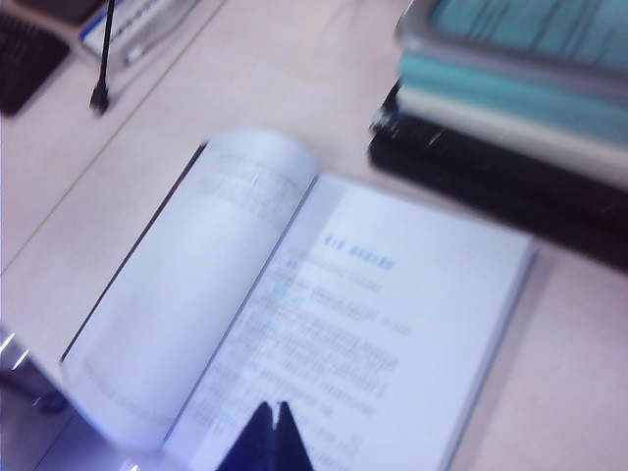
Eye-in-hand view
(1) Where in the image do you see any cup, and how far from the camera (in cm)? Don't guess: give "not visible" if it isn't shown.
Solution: not visible
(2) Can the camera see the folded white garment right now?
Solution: No
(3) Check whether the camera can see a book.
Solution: Yes
